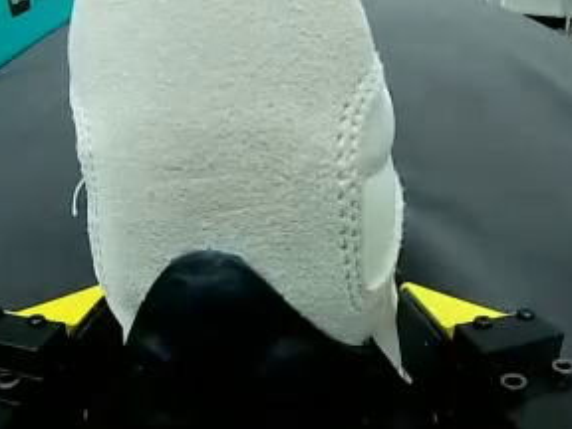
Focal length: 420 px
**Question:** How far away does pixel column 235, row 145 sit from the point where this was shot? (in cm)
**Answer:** around 7 centimeters

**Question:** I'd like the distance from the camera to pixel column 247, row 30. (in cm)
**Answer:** around 6 centimeters

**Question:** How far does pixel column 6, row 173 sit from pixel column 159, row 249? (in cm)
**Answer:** around 20 centimeters

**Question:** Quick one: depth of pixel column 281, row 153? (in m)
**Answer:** around 0.07 meters

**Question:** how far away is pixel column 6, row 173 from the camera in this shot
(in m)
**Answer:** around 0.21 meters

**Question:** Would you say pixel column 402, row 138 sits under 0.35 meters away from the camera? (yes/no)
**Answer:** yes

